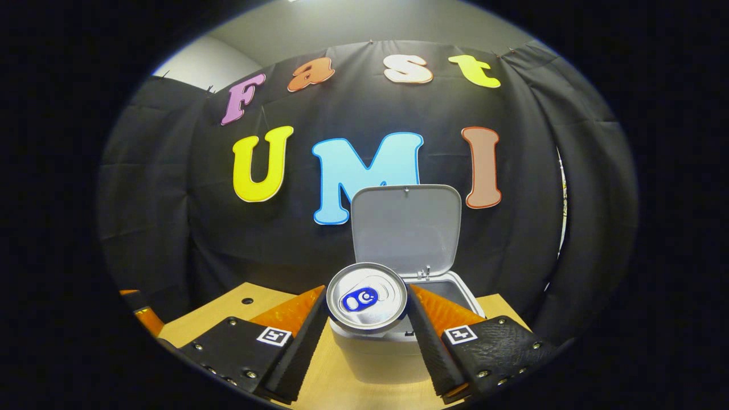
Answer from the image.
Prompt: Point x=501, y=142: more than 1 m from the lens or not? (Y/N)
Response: N

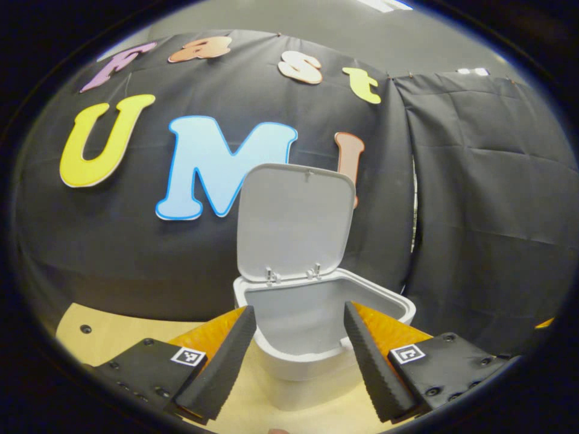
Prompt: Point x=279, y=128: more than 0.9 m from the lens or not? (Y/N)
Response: N

